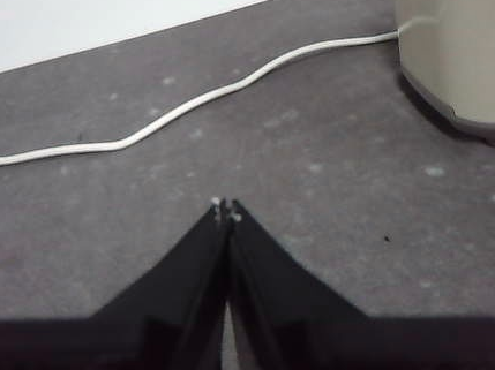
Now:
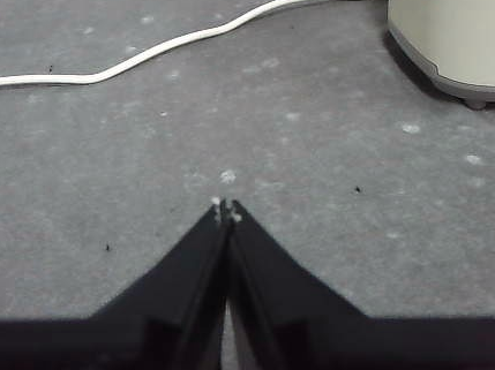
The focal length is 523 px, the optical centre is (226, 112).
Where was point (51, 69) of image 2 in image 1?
[80, 138]
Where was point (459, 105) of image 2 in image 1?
[481, 144]
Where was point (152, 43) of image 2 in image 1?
[175, 104]
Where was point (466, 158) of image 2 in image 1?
[493, 198]
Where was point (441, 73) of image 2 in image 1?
[458, 113]
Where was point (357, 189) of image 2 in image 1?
[385, 239]
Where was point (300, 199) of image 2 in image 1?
[330, 253]
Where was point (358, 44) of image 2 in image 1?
[374, 89]
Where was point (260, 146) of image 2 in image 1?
[286, 201]
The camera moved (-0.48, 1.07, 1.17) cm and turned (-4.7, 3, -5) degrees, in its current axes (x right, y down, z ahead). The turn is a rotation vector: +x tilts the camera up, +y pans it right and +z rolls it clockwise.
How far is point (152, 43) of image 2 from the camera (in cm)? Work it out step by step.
Match in image 1: (175, 104)
Lens distortion: small
Corrected for the turn = (175, 104) rotated by (4.7, -3, 5) degrees = (150, 55)
Parallax in y = 55 − 43 = 12 px
Pixels from centre = 55 − 112 = -57 px
Depth = (focal length × move down − pixels from centre × move ahead) / parallax = (523 × 1.07 − (-57) × 1.17) / 12 = (559.61 − (-66.69)) / 12 = 626.3 / 12 = 52.2 cm
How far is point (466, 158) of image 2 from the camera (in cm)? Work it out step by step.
Match in image 1: (493, 198)
Lens distortion: small
Corrected for the turn = (493, 198) rotated by (4.7, -3, 5) degrees = (450, 174)
Parallax in x = 450 − 466 = -16 px
Pixels from centre = 450 − 226 = 224 px
Depth = (focal length × move right − pixels from centre × move ahead) / parallax = (523 × (-0.48) − 224 × 1.17) / (-16) = (-251.04 − 262.08) / (-16) = -513.12 / (-16) = 32.1 cm
